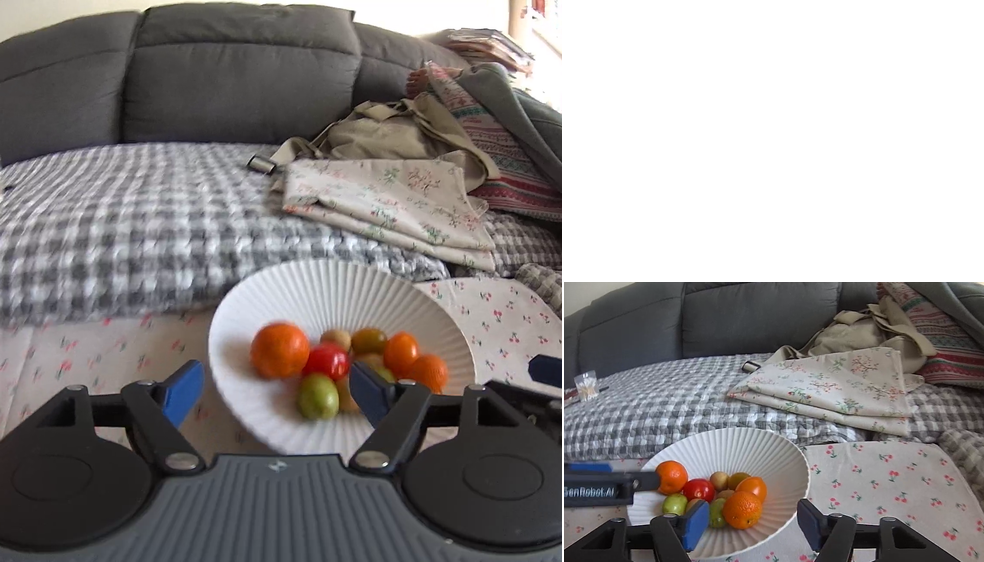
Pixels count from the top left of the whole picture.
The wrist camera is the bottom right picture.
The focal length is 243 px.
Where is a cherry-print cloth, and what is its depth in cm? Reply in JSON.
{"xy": [898, 481], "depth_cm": 25.9}
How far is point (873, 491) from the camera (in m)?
0.26
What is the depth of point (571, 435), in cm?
42.6
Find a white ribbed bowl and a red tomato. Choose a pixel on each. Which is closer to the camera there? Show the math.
White ribbed bowl: pixel (779, 449), depth: about 31.1 cm
Red tomato: pixel (699, 489), depth: about 26.8 cm
Compare the depths: 26.8 < 31.1
Closer to the camera: red tomato
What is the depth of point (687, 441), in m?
0.35
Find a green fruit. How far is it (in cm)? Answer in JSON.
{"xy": [674, 503], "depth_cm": 24.3}
